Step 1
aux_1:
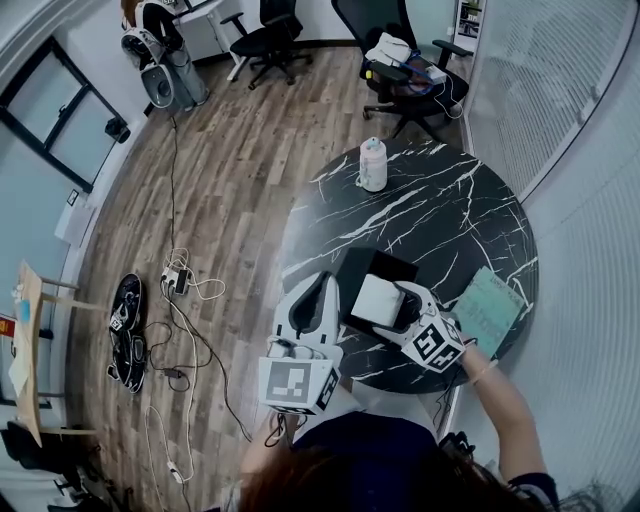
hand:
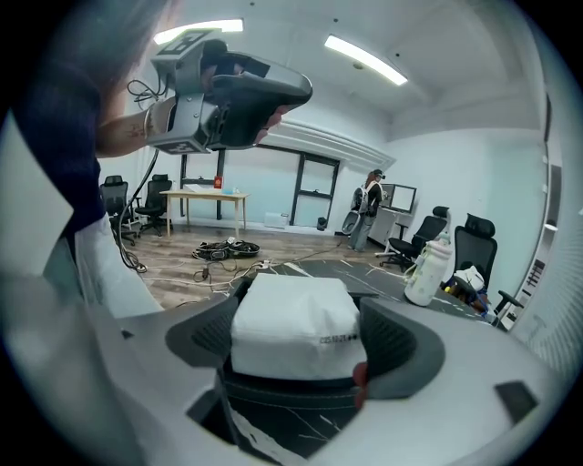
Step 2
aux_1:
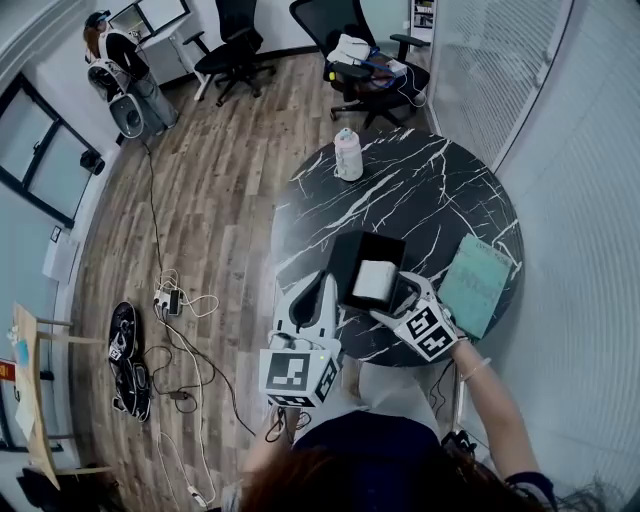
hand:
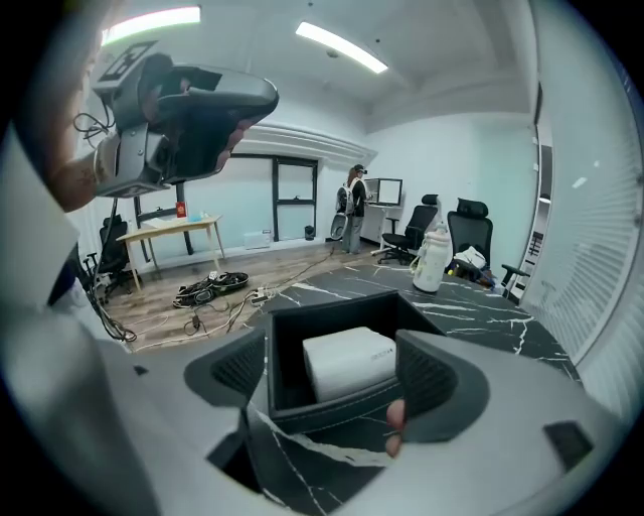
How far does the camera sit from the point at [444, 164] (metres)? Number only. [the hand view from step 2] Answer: 1.81
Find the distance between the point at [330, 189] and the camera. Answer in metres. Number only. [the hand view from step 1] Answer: 3.30
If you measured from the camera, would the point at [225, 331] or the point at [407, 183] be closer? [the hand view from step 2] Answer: point at [225, 331]
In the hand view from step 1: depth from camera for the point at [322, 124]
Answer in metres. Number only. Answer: 2.42
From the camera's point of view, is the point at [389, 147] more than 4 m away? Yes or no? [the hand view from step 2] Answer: No.
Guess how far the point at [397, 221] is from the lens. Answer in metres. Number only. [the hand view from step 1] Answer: 2.21
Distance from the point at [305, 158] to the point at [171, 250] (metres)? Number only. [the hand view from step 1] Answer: 3.06
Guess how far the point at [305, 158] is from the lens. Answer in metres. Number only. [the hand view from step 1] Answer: 2.89
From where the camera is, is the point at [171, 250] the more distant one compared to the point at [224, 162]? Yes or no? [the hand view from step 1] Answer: No.
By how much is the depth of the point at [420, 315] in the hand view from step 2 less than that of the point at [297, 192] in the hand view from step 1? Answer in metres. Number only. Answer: 2.93
